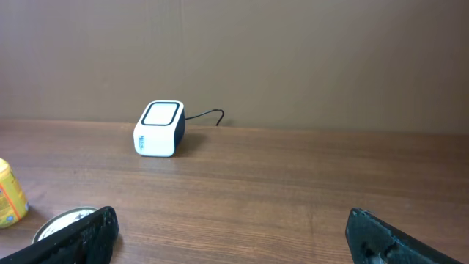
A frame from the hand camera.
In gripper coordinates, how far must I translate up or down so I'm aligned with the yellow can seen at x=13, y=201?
down 6.3 in
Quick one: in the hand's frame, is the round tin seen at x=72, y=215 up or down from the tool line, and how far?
down 6.3 in
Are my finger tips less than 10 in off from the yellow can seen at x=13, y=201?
nope
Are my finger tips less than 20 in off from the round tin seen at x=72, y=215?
yep
